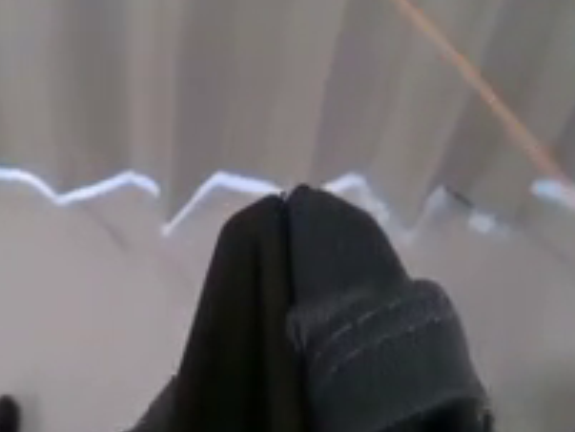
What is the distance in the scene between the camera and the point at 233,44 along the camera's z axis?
135.1cm

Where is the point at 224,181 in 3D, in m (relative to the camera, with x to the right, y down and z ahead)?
(-0.111, -0.058, 1.618)

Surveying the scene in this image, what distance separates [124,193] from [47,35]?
368mm

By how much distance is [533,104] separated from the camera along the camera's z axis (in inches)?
58.14

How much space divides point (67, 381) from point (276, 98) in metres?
0.541

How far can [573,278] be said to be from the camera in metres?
1.643

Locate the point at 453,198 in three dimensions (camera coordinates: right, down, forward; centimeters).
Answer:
(29.1, -2.8, 168.4)

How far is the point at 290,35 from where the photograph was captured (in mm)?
1350

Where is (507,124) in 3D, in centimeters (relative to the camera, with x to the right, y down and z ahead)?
(33.7, -14.0, 147.7)

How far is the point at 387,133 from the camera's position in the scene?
154.3 centimetres

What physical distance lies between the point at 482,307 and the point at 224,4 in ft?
2.195

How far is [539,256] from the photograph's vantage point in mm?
1657

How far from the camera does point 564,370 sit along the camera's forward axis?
154.0 centimetres

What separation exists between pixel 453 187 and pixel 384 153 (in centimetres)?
16.2

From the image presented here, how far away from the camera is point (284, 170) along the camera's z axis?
1.570 meters

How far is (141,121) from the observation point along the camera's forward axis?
146.9 centimetres

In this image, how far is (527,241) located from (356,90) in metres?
0.453
